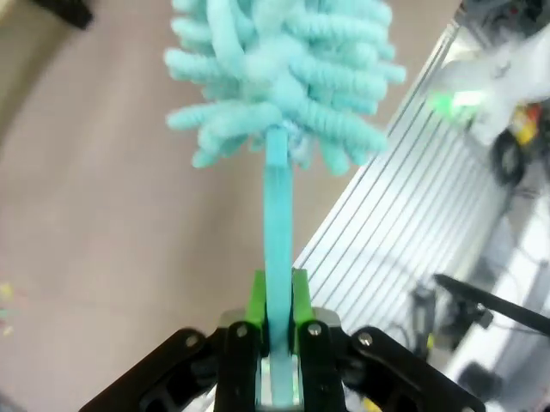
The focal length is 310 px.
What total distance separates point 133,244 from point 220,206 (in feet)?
0.390

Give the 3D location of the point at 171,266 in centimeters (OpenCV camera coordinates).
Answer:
(-13.1, 6.9, 37.1)

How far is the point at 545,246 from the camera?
2.056 ft

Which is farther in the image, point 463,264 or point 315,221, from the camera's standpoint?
point 463,264

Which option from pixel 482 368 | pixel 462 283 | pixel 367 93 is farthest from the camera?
pixel 482 368

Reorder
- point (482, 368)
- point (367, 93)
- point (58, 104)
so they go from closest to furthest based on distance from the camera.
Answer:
point (367, 93) → point (58, 104) → point (482, 368)

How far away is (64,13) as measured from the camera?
11.08 inches

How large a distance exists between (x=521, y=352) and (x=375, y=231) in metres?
0.664

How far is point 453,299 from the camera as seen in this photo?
0.686 meters

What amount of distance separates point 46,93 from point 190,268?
29.8 centimetres

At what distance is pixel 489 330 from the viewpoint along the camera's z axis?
1.984ft

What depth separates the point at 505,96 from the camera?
46.3 centimetres

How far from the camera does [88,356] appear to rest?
1.154ft

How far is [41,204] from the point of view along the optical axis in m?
0.317

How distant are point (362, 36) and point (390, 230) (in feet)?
1.878

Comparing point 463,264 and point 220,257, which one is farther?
point 463,264

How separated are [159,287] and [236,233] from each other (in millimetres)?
121

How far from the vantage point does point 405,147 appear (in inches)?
23.37

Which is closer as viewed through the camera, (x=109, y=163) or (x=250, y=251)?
(x=109, y=163)

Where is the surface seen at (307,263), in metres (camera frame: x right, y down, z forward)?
(0.058, 0.099, 0.577)

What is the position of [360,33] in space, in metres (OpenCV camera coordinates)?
(0.027, -0.057, 0.086)

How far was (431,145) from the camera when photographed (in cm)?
60.7

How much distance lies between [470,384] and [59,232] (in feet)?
2.873
